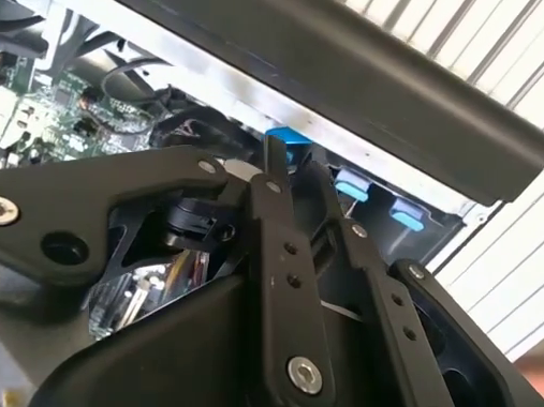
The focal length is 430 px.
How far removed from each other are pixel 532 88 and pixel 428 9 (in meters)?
0.108

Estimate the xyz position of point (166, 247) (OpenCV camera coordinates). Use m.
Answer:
(-0.026, 0.011, 0.104)

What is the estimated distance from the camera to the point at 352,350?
0.274 feet

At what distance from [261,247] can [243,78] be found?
0.307ft

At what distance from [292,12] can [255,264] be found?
10.3cm

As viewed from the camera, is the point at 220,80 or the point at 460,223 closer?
the point at 220,80

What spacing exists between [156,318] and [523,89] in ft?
1.146

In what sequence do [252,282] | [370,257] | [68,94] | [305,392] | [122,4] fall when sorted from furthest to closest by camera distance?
[68,94] → [122,4] → [370,257] → [252,282] → [305,392]

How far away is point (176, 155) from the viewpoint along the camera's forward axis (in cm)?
10.7

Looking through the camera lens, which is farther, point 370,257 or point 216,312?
point 370,257

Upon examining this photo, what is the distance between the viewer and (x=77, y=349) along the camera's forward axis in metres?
0.067

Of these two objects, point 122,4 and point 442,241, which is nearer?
point 122,4

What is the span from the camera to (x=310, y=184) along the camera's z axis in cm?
14.9

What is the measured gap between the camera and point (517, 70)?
316 mm

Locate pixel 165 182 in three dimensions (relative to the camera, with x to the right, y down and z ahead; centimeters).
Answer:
(-2.4, -0.5, 9.6)

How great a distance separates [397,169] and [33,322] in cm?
14.7

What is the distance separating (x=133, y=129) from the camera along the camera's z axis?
1.099 ft

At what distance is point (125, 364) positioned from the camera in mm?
62

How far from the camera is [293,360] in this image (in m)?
0.066

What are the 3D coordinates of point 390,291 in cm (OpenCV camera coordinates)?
(2.6, 2.0, 9.5)

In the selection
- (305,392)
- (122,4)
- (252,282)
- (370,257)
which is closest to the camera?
(305,392)

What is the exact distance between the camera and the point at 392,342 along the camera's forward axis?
0.262ft

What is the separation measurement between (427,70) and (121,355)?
0.492 feet
